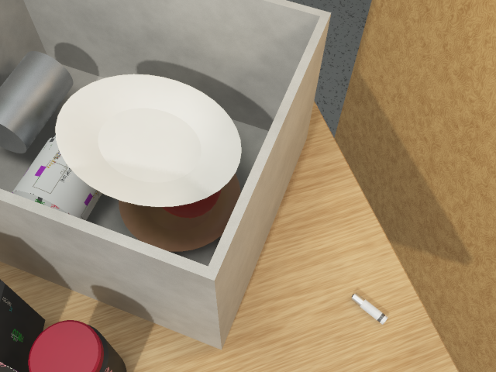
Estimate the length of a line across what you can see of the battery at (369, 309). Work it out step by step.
Actual size ≈ 4.4 cm
Edge pixels: (352, 295), (384, 320)
Size in pixels = sqrt((384 - 352)^2 + (320 - 295)^2) = 41 px
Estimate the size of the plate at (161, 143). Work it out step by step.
Actual size ≈ 18.7 cm
Edge pixels: (56, 120), (240, 160)
Size in pixels = sqrt((240 - 56)^2 + (160 - 120)^2) = 188 px
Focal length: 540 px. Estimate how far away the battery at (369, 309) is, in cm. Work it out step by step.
Depth = focal length * actual size / size in pixels = 540 * 4.4 / 41 = 58.0 cm
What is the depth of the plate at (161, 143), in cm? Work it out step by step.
Depth = focal length * actual size / size in pixels = 540 * 18.7 / 188 = 53.7 cm
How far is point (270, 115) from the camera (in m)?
0.70
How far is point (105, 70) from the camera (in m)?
0.75
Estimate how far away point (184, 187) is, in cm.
52.8
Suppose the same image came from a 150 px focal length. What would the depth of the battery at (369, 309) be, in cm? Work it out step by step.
Depth = focal length * actual size / size in pixels = 150 * 4.4 / 41 = 16.1 cm
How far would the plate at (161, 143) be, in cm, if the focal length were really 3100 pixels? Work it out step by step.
Depth = focal length * actual size / size in pixels = 3100 * 18.7 / 188 = 308.4 cm
